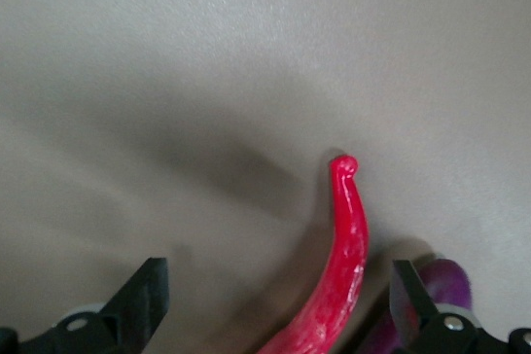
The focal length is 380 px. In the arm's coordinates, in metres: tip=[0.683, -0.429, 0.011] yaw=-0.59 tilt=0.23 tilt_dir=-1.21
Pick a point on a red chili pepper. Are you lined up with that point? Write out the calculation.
Red chili pepper: at (317, 325)
Going straight down, the gripper lands at: (276, 248)
Gap right in the image ≈ 0.014 m
Gap up in the image ≈ -0.023 m
Image right, in the arm's axes = (cos(yaw), sin(yaw)) = (cos(-0.59), sin(-0.59)) = (0.831, -0.556)
Image up, in the arm's axes = (-sin(yaw), cos(yaw)) = (0.556, 0.831)
Move = gap right × image right + gap up × image up = 0.014 × (0.831, -0.556) + (-0.023) × (0.556, 0.831) = (-0.001, -0.027) m
Target = tip + move = (0.683, -0.429) + (-0.001, -0.027) = (0.682, -0.456) m
Distance to move = √((-0.001)² + (-0.027)²) = 0.027 m
Lined up (within 0.02 m)? 0.027 ≥ 0.02, so no
